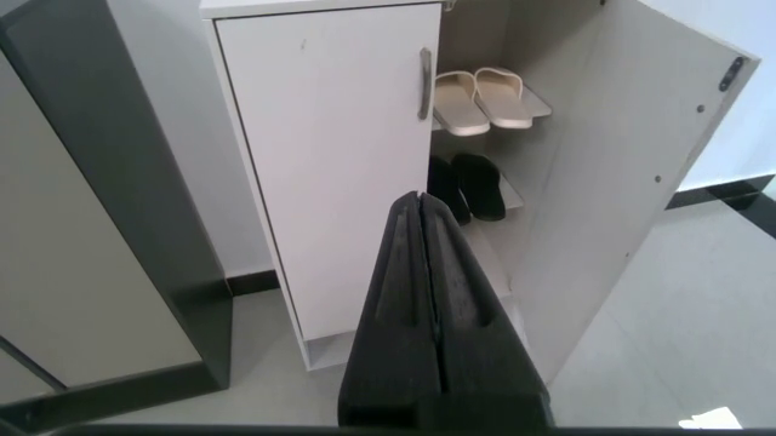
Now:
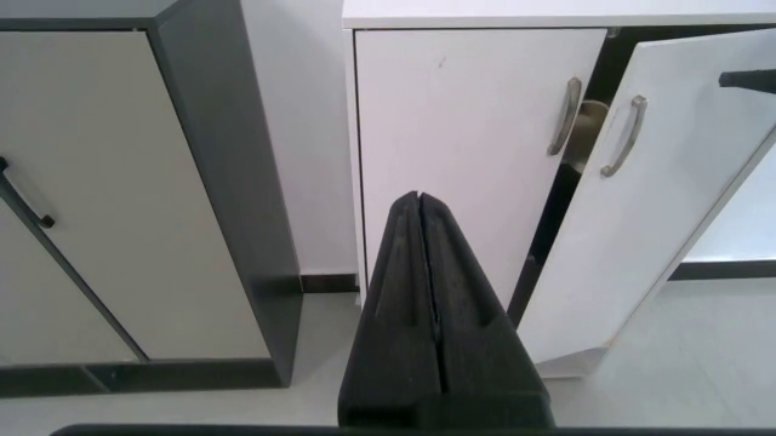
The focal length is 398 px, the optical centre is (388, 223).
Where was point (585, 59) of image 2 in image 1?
[428, 31]
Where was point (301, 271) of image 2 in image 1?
[226, 274]
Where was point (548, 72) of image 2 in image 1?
[400, 45]
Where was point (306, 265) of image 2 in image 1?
[230, 268]
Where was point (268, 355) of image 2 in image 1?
[199, 358]
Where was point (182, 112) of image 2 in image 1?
[53, 115]
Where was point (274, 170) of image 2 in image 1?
[178, 174]
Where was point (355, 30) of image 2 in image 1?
[215, 20]
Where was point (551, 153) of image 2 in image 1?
[420, 118]
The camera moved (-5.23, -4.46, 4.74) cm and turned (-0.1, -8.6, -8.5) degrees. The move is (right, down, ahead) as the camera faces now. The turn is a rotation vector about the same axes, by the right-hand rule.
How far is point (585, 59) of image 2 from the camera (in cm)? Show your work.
In image 1: (428, 31)
Lens distortion: small
With the camera's turn undone = (428, 31) rotated by (0.1, 8.6, 8.5) degrees = (519, 37)
Disparity in x = 519 - 585 = -66 px
Pixels from centre = 519 - 388 = 131 px
Depth = (focal length · move right - pixels from centre · move ahead) / disparity = (398 · (-5.23) - 131 · 4.74) / (-66) = (-2081.54 - 620.94) / (-66) = -2702.48 / (-66) = 40.9 cm
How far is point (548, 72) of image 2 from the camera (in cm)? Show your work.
In image 1: (400, 45)
Lens distortion: small
With the camera's turn undone = (400, 45) rotated by (0.1, 8.6, 8.5) degrees = (487, 49)
Disparity in x = 487 - 548 = -61 px
Pixels from centre = 487 - 388 = 99 px
Depth = (focal length · move right - pixels from centre · move ahead) / disparity = (398 · (-5.23) - 99 · 4.74) / (-61) = (-2081.54 - 469.26) / (-61) = -2550.8 / (-61) = 41.8 cm
